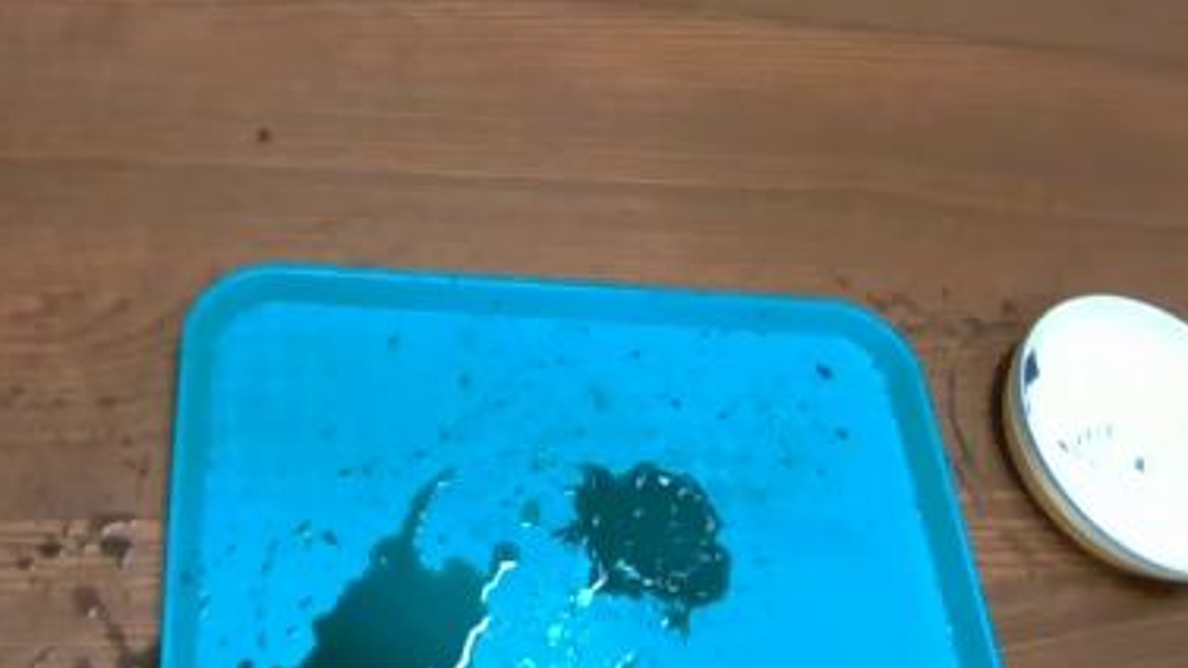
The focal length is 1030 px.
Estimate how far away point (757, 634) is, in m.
0.518
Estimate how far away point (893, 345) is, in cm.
60.4
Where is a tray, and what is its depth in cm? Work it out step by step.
Position in the image: (578, 634)
Opposite edges: (168, 578), (975, 578)
Apparent size = 975 − 168 = 807 px
True size ≈ 41.1 cm
Depth = focal length × true size / apparent size = 1030 × 41.1 / 807 = 52.5 cm
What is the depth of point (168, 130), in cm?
56.6
